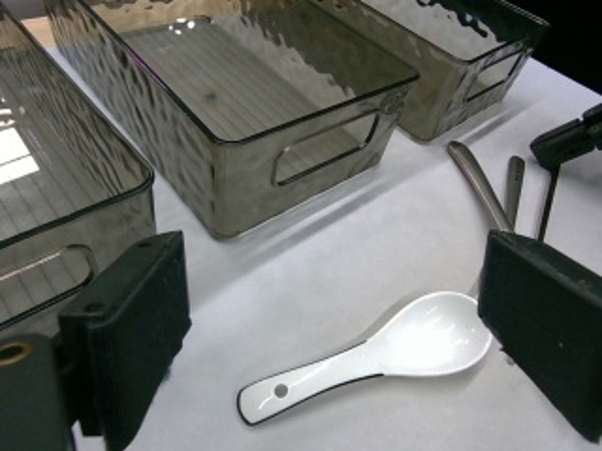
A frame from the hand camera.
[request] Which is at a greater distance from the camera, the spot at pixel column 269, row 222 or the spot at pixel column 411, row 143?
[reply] The spot at pixel column 411, row 143.
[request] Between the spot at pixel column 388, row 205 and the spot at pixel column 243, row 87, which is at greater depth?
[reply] The spot at pixel column 243, row 87.
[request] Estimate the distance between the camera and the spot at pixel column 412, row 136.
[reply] Approx. 34.8cm.
